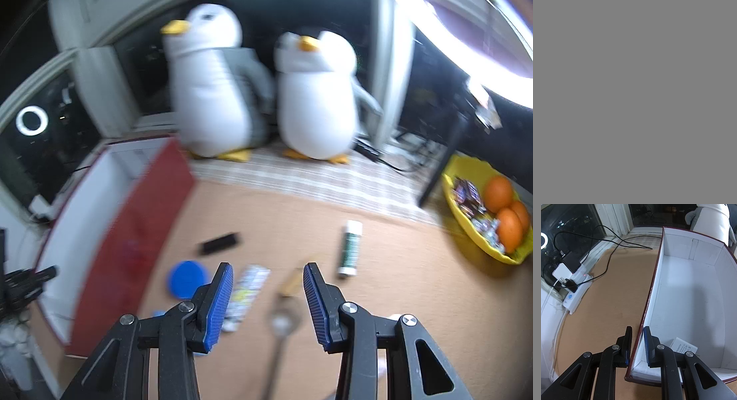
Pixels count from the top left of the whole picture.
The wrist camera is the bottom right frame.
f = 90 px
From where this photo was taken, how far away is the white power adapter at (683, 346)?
5.3 in

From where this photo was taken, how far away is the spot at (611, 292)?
9.3 in

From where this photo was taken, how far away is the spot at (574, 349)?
7.0 in

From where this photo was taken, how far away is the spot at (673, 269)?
9.4 in

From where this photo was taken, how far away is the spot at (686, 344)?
5.3 in

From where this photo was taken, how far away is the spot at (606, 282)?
10.1 in

